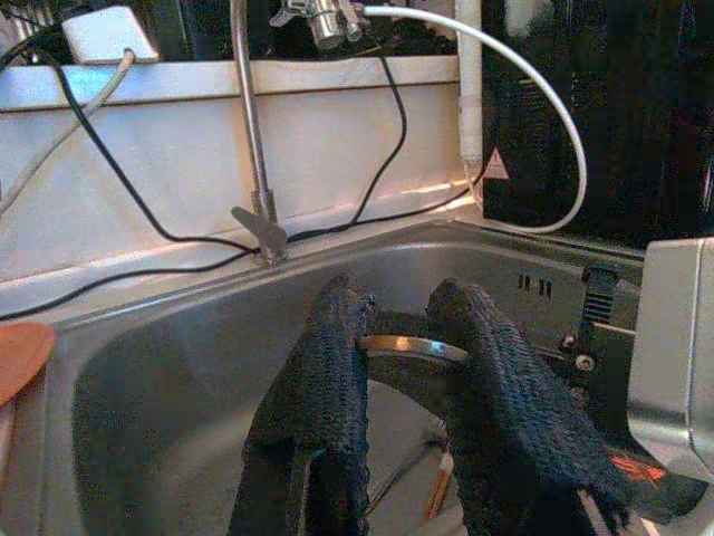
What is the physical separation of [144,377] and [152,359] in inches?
0.76

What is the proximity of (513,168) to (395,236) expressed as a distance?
18.2cm

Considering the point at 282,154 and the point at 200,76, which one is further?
the point at 282,154

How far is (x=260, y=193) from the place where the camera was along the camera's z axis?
54.4 cm

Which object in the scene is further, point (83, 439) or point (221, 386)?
point (221, 386)

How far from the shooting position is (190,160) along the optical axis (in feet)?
1.778

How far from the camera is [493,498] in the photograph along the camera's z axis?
0.204ft

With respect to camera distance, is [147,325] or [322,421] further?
[147,325]

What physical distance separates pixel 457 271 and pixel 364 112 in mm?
271

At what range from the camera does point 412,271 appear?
0.609 metres

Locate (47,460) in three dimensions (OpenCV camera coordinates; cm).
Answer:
(-18.8, 11.5, 27.0)

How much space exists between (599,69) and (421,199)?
326mm

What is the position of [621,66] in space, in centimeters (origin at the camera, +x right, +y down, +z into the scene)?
(26.9, -20.8, 46.0)

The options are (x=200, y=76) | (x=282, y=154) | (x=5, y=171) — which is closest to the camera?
(x=5, y=171)

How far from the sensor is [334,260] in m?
0.570

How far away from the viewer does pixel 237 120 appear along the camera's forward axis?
0.559m

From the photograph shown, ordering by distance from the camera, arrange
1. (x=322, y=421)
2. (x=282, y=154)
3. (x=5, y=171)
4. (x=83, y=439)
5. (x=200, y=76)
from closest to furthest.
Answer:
(x=322, y=421), (x=83, y=439), (x=5, y=171), (x=200, y=76), (x=282, y=154)

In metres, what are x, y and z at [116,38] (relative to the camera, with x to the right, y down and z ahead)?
(-0.236, -0.223, 0.434)

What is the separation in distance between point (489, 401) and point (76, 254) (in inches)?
21.67

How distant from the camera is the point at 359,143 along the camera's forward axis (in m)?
0.670

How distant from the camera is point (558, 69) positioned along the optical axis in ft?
1.686

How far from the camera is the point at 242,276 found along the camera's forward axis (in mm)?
528

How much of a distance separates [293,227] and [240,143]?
133mm
